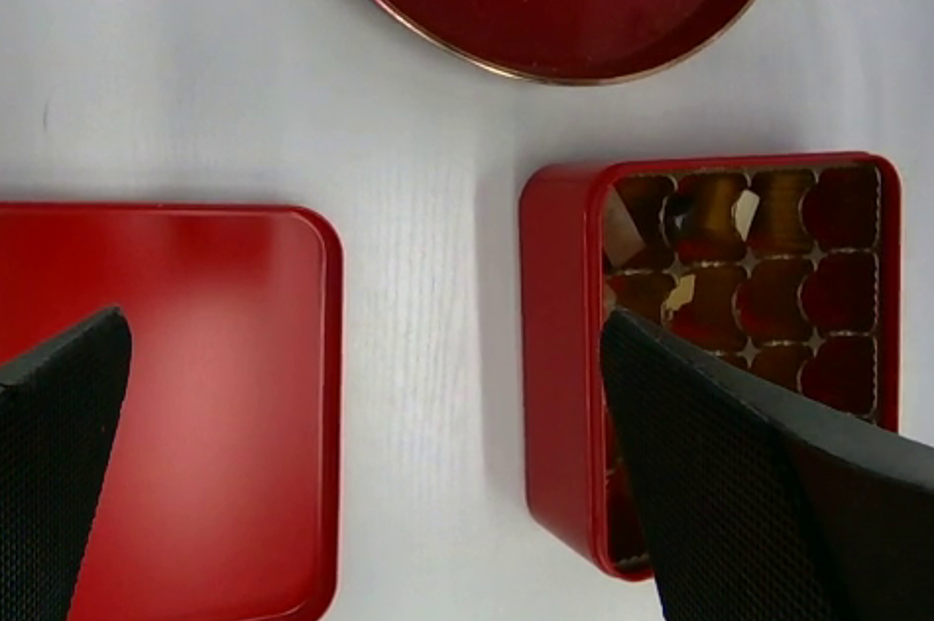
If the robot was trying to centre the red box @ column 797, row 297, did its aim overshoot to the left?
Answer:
Yes
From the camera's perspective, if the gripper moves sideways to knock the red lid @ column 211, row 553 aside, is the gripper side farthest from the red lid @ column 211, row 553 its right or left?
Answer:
Right
